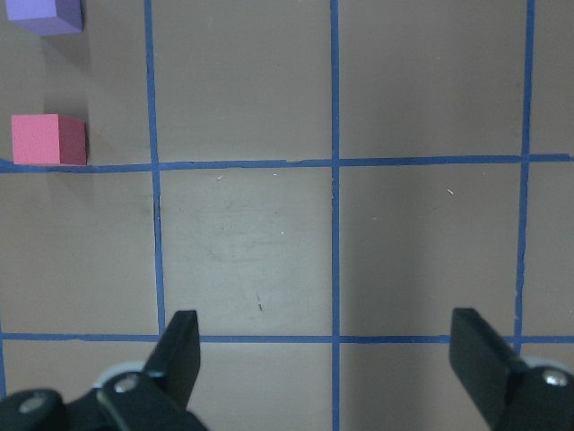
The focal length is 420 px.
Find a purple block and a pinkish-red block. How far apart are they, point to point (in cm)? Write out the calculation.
Purple block: pixel (42, 17), depth ≈ 49.8 cm
Pinkish-red block: pixel (47, 139), depth ≈ 50.6 cm
Offset in the image plane ≈ 14.4 cm
Depth offset = 50.6 - 49.8 = 0.8 cm
Straight-line distance = √(offset in the image plane² + depth offset²) = √(14.4² + 0.8²) = 14.4 cm
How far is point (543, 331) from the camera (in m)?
0.553
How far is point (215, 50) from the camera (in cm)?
54.2
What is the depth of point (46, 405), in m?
0.091
